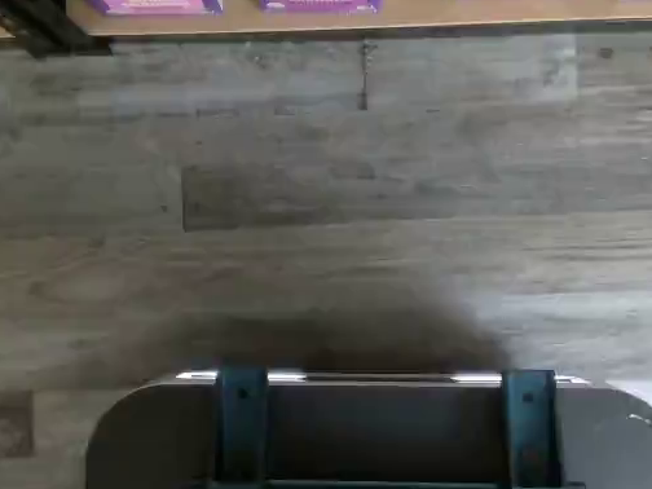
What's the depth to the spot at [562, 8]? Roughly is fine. ~92 cm.
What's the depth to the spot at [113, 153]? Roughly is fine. ~100 cm.
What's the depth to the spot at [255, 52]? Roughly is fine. ~100 cm.
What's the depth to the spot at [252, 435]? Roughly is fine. ~63 cm.
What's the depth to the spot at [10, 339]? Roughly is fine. ~99 cm.
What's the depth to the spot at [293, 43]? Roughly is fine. ~100 cm.
